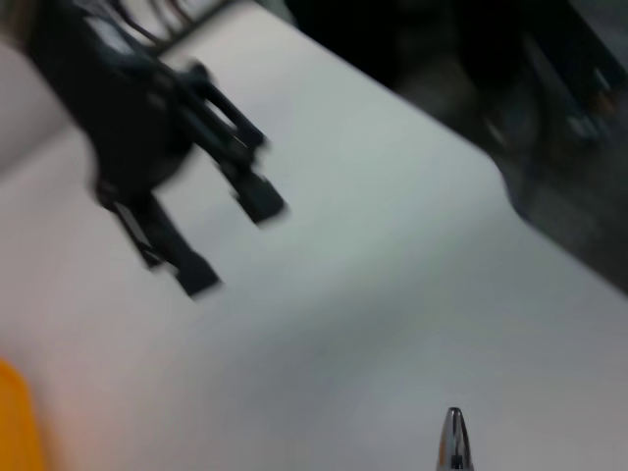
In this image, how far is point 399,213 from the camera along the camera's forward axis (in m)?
0.490

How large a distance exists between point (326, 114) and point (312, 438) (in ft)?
1.174

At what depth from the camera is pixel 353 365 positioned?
15.97 inches

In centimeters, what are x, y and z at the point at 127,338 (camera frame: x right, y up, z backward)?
(-15.0, -8.4, -50.2)

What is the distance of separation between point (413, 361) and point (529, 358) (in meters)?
0.071

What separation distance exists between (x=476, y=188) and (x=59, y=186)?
19.57 inches

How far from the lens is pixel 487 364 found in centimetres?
37.2

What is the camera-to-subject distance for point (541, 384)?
0.352m

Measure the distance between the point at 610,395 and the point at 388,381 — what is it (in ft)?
0.419

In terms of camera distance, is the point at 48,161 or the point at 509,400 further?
the point at 48,161

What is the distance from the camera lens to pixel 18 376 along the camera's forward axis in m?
0.442

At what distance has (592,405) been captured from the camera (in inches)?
13.15

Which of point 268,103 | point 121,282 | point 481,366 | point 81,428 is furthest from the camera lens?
point 268,103

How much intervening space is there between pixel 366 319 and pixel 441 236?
0.089 m

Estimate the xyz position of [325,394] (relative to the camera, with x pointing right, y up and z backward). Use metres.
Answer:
(0.012, -0.104, -0.398)

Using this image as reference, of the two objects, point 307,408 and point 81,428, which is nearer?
point 307,408

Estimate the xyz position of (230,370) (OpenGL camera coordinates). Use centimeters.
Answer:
(-5.7, -9.7, -44.0)

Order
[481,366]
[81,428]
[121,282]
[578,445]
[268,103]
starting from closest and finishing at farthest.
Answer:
[578,445]
[481,366]
[81,428]
[121,282]
[268,103]

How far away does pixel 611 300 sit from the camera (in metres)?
0.373

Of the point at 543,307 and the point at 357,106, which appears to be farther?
the point at 357,106

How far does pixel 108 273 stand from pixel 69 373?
109mm

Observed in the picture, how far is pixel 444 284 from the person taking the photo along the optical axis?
0.426m

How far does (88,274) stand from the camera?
582mm
